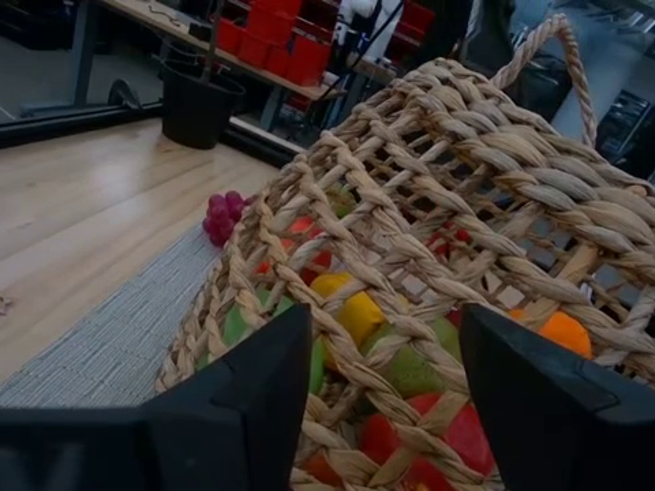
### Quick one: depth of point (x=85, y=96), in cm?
291.0 centimeters

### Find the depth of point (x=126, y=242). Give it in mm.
413 millimeters

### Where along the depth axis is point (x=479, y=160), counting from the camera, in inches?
6.0 inches

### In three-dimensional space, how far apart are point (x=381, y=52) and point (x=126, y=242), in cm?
239.0 centimeters

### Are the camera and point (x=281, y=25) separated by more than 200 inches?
No

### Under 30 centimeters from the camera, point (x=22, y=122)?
No

